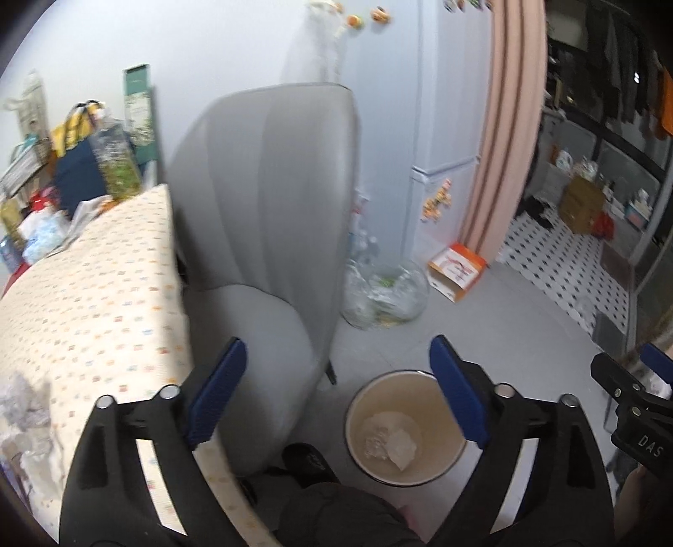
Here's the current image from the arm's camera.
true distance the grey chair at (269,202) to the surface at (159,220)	21.6 centimeters
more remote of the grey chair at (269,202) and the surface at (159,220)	the grey chair at (269,202)
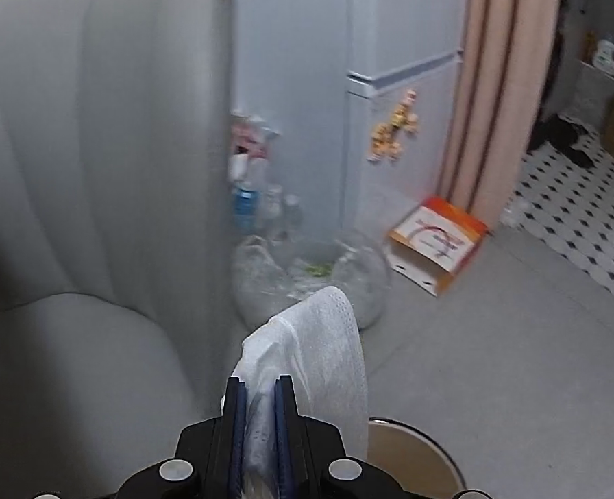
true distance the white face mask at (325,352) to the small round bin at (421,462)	41.0 centimeters
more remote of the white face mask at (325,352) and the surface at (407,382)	the surface at (407,382)
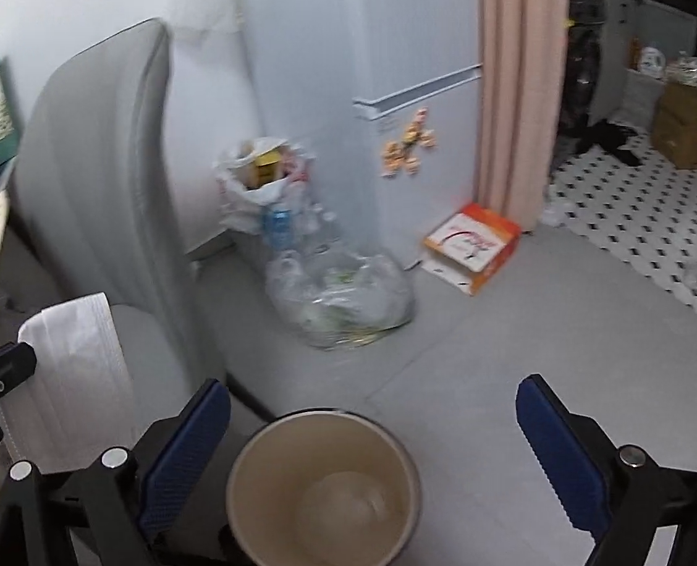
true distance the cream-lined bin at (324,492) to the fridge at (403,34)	92.8 centimeters
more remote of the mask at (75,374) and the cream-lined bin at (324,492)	the cream-lined bin
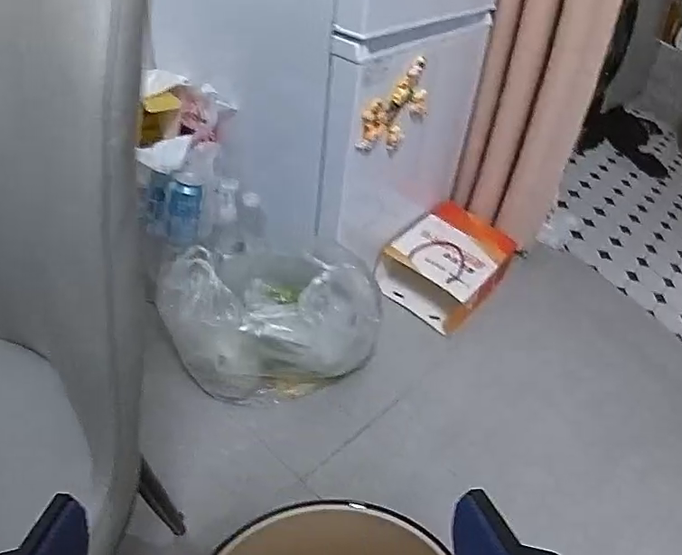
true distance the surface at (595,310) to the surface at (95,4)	129.5 centimeters
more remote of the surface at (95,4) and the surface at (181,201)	the surface at (181,201)
